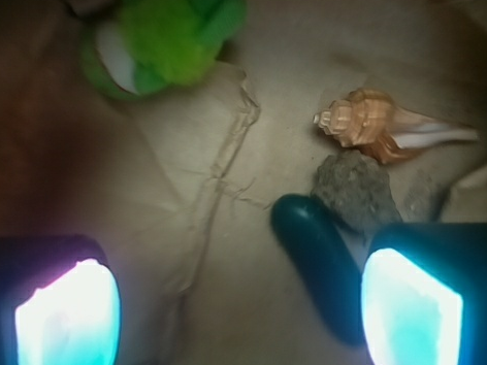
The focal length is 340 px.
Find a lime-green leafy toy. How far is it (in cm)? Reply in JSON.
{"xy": [172, 24], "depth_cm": 12.7}
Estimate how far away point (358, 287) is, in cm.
14.1
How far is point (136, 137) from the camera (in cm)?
16.1
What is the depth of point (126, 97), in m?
0.147
